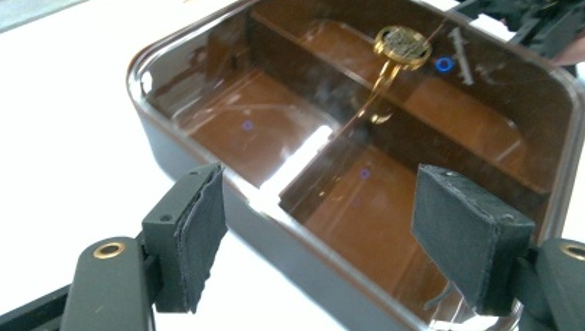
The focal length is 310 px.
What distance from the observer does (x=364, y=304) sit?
0.141 metres

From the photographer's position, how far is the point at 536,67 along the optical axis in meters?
0.256

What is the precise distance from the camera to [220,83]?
0.261m

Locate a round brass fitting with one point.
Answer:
(403, 45)

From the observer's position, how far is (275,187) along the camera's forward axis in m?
0.222

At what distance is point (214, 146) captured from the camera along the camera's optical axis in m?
0.234

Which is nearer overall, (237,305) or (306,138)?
(237,305)

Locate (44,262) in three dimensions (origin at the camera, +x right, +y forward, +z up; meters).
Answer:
(-0.144, 0.180, -0.056)

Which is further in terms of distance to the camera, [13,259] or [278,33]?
[278,33]

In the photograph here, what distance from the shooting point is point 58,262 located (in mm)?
181

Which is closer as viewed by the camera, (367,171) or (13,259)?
(13,259)

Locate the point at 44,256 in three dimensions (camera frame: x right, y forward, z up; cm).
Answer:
(-14.5, 18.1, -5.3)

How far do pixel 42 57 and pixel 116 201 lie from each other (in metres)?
0.159

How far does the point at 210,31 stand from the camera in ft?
0.744

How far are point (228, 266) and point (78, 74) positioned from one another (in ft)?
0.671

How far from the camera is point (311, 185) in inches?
8.59

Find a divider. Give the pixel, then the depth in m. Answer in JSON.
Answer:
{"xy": [395, 119], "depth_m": 0.233}

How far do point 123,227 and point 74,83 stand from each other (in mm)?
138

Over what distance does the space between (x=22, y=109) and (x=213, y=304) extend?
0.205 meters
